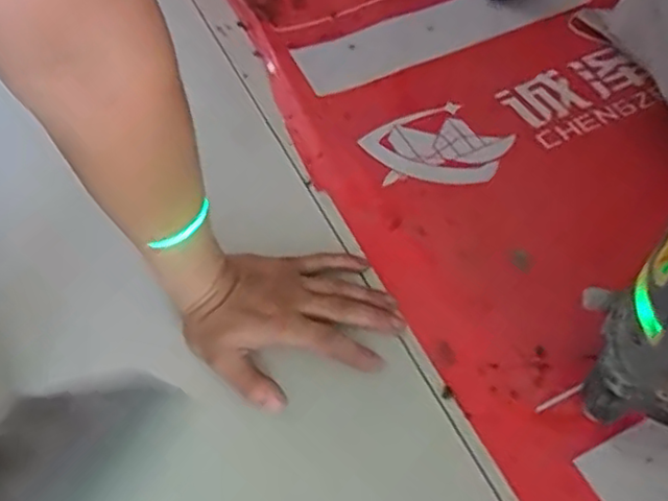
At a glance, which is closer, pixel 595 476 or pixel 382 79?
pixel 595 476

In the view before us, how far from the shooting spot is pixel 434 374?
1.702ft

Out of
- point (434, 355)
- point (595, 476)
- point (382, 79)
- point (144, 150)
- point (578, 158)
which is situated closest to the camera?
point (144, 150)

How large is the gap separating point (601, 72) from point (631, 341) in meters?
0.363

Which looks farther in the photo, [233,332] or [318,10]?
[318,10]

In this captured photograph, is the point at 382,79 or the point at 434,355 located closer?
the point at 434,355

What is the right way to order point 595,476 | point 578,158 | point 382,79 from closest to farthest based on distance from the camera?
point 595,476 → point 578,158 → point 382,79

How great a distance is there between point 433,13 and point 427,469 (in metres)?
0.515

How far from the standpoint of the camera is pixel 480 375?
51.5 centimetres

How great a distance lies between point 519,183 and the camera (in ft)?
2.041

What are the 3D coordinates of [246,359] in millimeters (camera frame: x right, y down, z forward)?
(-65, 81, 511)

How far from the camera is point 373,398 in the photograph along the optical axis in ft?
1.676

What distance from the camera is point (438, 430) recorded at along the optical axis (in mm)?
497

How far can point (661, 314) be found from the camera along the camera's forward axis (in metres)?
0.392

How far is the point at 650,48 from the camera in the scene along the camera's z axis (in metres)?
0.608

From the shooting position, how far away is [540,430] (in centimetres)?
48.9

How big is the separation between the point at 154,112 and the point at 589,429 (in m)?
0.358

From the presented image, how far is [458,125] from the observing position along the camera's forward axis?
668 millimetres

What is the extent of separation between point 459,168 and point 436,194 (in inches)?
1.45

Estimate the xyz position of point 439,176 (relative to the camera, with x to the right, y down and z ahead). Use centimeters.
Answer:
(9.9, -6.9, 63.5)

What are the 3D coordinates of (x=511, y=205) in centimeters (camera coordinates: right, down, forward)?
(15.9, -4.1, 61.0)

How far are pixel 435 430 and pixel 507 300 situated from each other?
12.7cm

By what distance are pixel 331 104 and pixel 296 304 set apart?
0.256 metres
